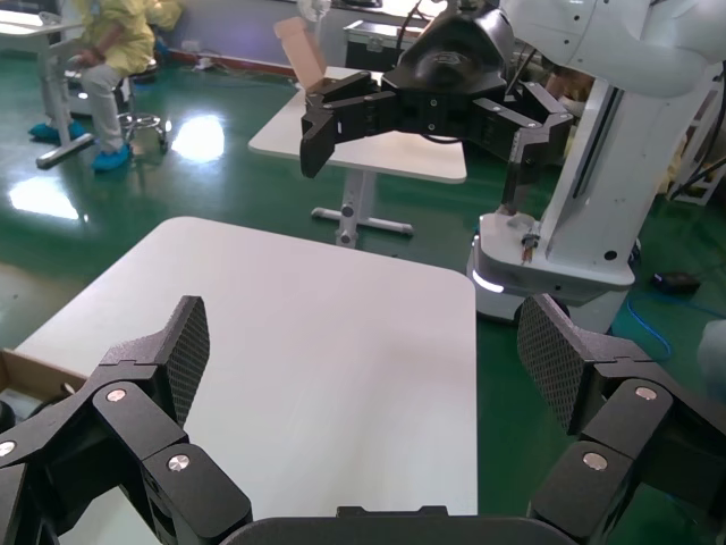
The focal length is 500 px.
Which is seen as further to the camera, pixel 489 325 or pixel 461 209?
pixel 461 209

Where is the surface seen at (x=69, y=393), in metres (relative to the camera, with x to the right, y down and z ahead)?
(-0.330, 0.136, 0.529)

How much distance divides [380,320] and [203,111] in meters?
3.52

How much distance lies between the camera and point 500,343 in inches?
78.99

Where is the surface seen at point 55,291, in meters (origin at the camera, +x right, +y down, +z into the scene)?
(-1.171, 0.071, 1.788)

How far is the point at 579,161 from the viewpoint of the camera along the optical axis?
1670mm

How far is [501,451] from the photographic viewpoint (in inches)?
62.05

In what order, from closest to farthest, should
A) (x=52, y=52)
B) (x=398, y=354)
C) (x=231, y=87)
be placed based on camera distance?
(x=398, y=354) < (x=52, y=52) < (x=231, y=87)

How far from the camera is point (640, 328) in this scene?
2223 millimetres

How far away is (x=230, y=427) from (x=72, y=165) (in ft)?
8.97

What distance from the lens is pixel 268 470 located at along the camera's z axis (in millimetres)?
508

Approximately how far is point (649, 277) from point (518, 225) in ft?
3.22

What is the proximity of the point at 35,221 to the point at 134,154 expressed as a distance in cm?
90.7

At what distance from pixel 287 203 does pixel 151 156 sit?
1.00 meters

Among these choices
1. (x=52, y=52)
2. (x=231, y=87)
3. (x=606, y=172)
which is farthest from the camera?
(x=231, y=87)

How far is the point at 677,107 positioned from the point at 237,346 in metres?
1.50

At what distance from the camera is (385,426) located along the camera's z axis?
1.896ft

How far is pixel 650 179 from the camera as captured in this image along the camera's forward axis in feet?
5.38

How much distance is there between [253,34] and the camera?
444.6 centimetres

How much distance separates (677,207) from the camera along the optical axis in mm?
3439

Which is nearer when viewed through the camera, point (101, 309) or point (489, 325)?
point (101, 309)

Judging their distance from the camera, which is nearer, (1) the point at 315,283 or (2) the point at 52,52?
(1) the point at 315,283

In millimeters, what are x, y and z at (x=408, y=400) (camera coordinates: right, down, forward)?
(56, 159, 617)
